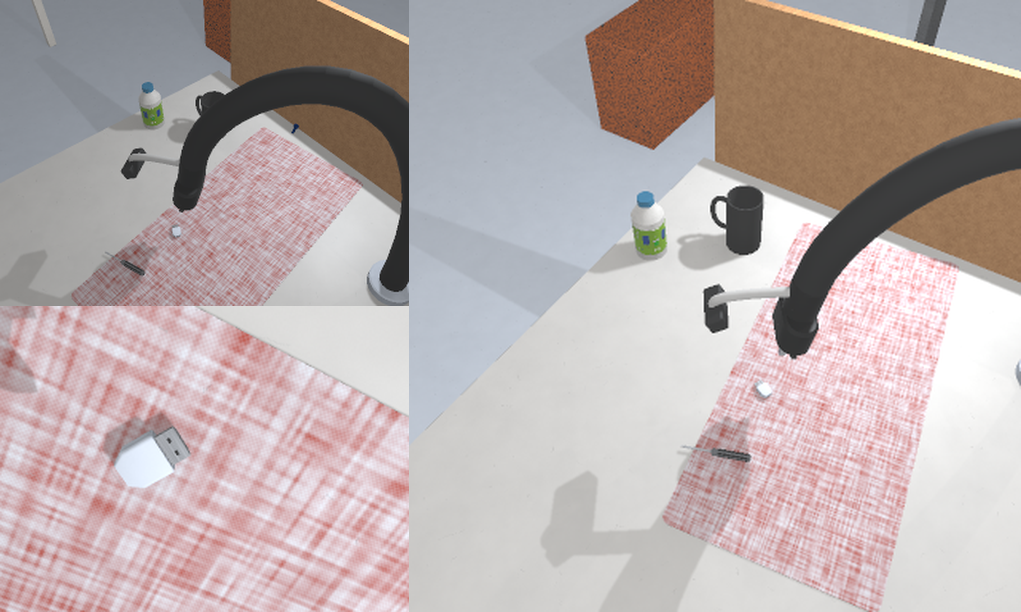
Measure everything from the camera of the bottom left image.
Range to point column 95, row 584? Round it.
22 cm
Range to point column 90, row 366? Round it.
18 cm
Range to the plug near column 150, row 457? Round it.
19 cm
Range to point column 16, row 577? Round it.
22 cm
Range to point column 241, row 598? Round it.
22 cm
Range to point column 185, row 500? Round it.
20 cm
